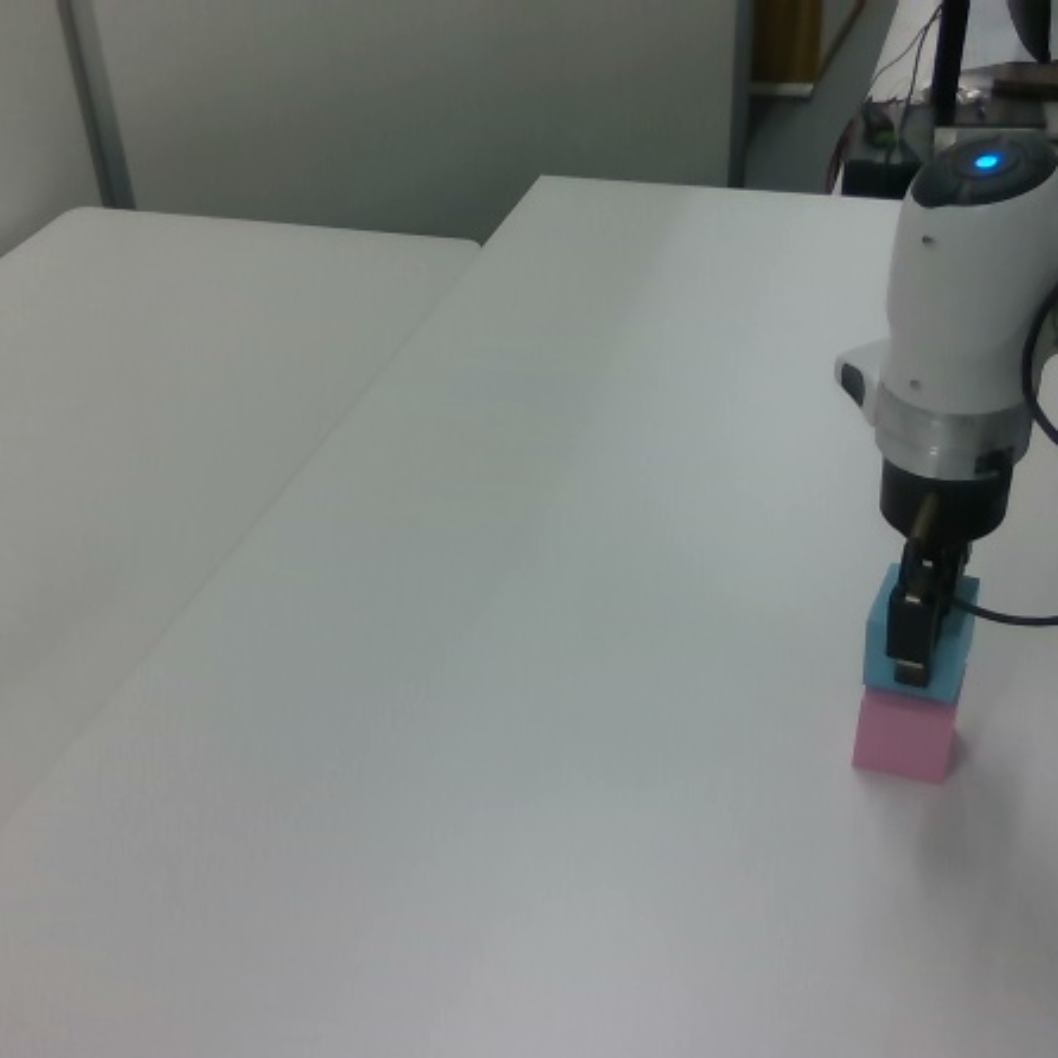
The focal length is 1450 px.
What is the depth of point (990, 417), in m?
0.802
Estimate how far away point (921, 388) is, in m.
0.806
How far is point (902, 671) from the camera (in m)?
0.943
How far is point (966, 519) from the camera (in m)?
0.858
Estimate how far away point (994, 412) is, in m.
0.801
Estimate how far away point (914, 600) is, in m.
0.875
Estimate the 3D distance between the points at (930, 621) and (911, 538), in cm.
5.2
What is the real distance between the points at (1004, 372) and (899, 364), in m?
0.056
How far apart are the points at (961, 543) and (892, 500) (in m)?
0.047
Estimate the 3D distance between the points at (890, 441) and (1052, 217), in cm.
15.8
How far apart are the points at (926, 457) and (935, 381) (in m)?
0.050
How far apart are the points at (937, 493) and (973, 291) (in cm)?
14.9
